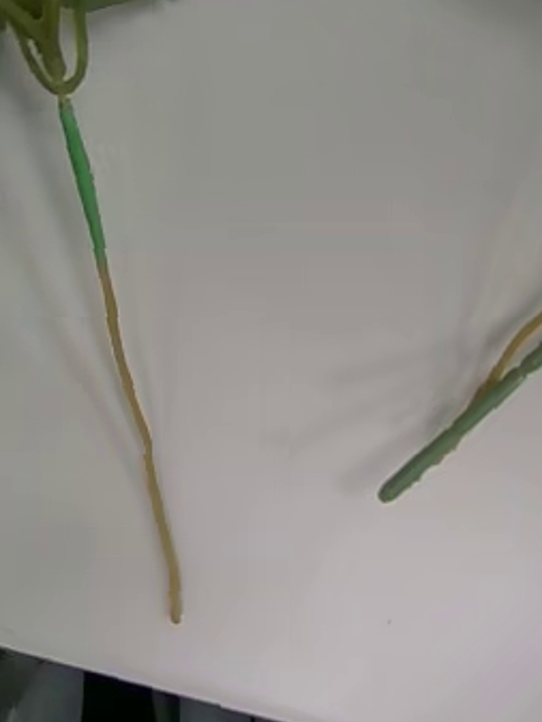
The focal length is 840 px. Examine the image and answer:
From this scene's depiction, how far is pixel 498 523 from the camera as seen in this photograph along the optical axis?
0.335 meters

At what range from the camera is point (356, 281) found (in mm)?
255

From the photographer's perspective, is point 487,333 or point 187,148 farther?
point 487,333

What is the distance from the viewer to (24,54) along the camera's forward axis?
189 mm

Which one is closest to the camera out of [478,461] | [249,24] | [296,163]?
[249,24]

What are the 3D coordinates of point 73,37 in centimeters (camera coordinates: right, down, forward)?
(-4.7, -7.7, 19.4)

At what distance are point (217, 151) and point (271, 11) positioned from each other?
0.124 ft

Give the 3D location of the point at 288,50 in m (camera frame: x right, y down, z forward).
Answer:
(0.004, -0.080, 0.212)

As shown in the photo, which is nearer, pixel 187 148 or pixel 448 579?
pixel 187 148

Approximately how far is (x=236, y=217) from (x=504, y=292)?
97 mm

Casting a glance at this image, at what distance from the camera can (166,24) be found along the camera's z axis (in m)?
0.200

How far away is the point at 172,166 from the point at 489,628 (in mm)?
254

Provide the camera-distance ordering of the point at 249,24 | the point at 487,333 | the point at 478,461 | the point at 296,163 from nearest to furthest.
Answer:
the point at 249,24 → the point at 296,163 → the point at 487,333 → the point at 478,461

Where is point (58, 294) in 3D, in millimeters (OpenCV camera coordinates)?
(-58, -18, 227)

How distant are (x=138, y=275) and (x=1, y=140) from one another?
2.04 inches

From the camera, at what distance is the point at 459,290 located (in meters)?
0.270

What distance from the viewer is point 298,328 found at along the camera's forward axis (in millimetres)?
258

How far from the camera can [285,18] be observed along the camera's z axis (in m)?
0.208

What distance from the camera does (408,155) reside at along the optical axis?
0.783 ft

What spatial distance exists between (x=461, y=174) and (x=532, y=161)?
24mm

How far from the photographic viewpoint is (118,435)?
0.846 feet

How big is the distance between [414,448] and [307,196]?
10.8 cm

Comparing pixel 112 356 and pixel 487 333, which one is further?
pixel 487 333
